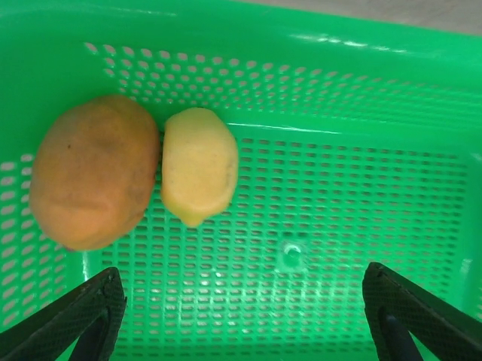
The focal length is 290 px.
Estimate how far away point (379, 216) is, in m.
0.23
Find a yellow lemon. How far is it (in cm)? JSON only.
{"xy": [199, 166], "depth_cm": 16.0}
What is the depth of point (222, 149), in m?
0.17
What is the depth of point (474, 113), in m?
0.17
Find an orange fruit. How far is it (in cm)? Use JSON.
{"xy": [94, 171], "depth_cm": 13.9}
